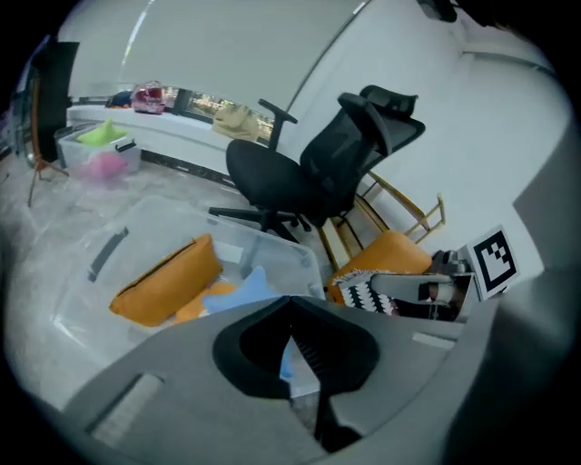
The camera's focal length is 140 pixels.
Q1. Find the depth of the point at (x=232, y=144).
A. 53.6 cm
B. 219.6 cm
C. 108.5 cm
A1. A

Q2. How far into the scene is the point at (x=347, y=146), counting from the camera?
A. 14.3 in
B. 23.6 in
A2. B

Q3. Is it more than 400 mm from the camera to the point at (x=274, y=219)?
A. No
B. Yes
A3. B

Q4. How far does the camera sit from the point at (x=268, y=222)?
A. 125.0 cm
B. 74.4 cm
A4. B

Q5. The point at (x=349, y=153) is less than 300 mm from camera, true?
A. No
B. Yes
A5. A

